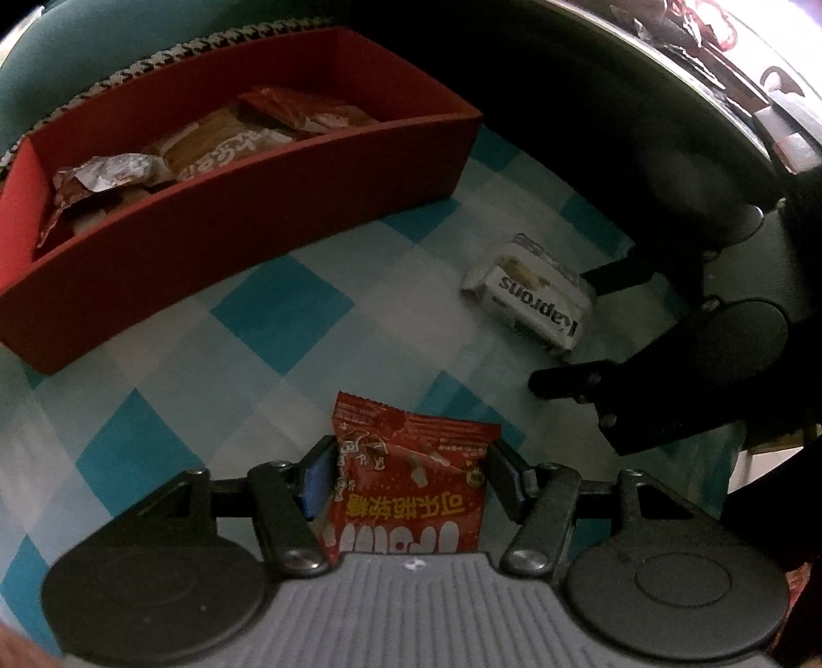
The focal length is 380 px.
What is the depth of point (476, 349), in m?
0.200
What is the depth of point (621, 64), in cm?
17.3
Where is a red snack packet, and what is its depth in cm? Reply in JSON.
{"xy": [411, 488], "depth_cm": 13.4}
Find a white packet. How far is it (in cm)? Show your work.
Location: (529, 298)
Opposite edges: (482, 256), (586, 329)
Apparent span = √((586 - 482)² + (329 - 256)²) = 127 px
True span ≈ 7.3 cm
Distance from the camera = focal length · true span / apparent span = 380 · 7.3 / 127 = 21.8 cm
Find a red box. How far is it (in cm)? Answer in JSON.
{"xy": [231, 206], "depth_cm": 14.9}
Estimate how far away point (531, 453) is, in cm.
18.3
